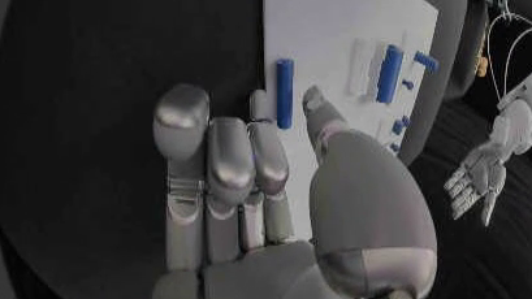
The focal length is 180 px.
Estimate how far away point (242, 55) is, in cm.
13.7
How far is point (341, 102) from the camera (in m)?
0.214
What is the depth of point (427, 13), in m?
0.243
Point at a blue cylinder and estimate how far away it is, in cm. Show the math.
Pixel: (389, 70)
Edges: (383, 101), (395, 47)
Size in the image = sqrt((395 - 383)^2 + (101 - 47)^2) = 55 px
Actual size: about 6.0 cm
Distance from the camera = focal length * actual size / size in the image = 180 * 6.0 / 55 = 19.6 cm
